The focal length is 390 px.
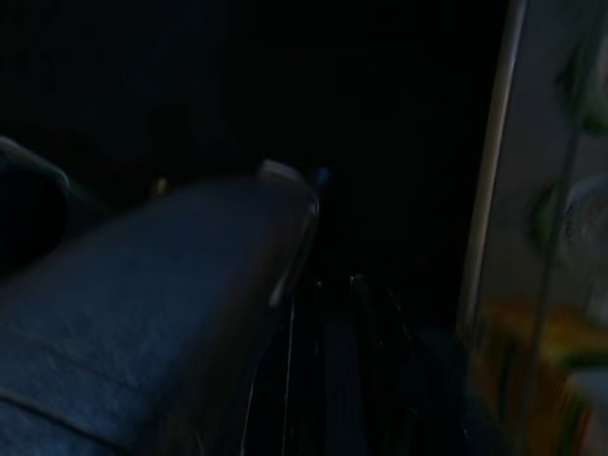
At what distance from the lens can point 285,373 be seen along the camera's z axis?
0.07m

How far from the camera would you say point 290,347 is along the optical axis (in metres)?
0.08

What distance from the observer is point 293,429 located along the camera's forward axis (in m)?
0.06

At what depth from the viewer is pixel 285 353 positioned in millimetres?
76

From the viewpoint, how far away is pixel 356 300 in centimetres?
9.1
